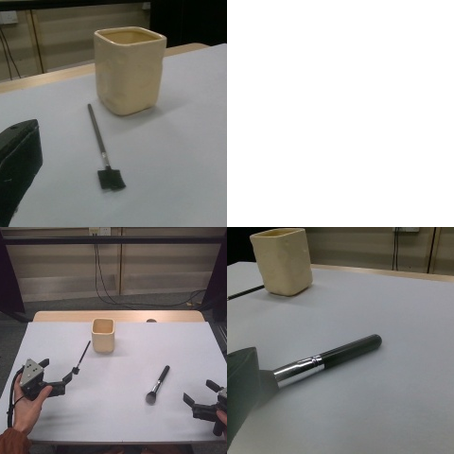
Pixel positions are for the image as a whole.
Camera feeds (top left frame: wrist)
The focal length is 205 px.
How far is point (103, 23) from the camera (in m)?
1.561
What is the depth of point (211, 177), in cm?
21.8
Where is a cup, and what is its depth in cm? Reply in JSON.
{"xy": [129, 69], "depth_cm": 25.8}
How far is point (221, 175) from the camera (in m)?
0.219
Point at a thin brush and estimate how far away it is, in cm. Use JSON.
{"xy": [102, 147], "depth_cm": 25.1}
